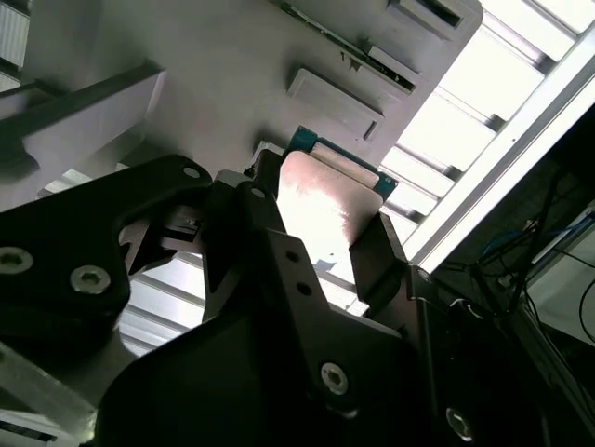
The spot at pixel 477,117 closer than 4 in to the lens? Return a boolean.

false

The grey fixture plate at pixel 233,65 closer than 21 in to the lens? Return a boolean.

true

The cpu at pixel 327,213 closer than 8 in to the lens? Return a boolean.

true

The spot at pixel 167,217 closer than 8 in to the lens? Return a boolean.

true

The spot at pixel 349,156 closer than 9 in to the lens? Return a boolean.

true

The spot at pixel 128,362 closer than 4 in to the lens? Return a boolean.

true

